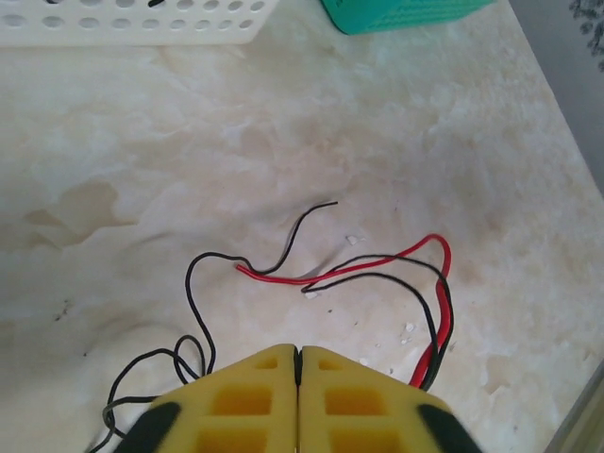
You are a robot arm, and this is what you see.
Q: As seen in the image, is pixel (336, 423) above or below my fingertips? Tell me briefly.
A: Pixel (336, 423) appears below the fingertips in the image.
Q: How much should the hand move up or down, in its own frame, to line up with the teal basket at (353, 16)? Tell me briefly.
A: Just 95 millimeters up.
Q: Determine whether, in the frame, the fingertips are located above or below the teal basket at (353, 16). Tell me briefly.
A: In the frame, the fingertips are below the teal basket at (353, 16).
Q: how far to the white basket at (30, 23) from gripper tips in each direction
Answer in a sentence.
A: The fingertips need to go 118 millimeters left, 83 millimeters up and 115 millimeters forward.
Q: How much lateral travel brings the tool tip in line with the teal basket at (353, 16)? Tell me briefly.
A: 41 millimeters right, roughly.
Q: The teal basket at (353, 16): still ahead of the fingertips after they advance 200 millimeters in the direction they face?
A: Yep
